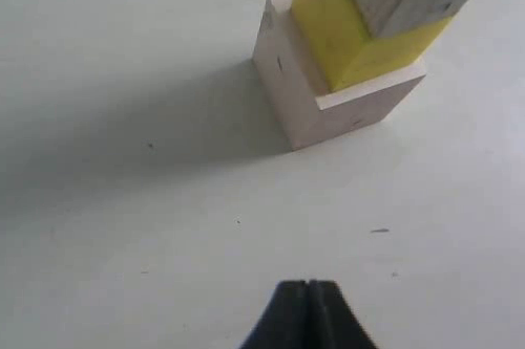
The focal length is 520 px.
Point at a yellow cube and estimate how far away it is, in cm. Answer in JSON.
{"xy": [352, 58], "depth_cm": 27.7}
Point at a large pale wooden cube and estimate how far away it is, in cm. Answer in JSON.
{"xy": [314, 115], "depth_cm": 32.4}
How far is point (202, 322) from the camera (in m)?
0.335
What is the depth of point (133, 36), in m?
0.380
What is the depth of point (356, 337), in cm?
9.0
